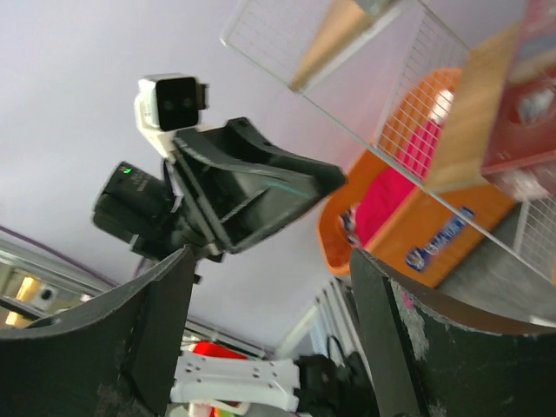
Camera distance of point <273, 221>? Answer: 21.3 cm
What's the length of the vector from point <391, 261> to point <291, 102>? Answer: 35.7 cm
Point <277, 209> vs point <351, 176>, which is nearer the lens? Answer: point <277, 209>
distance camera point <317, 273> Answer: 85.0 cm
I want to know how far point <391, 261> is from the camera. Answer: 51.4 cm
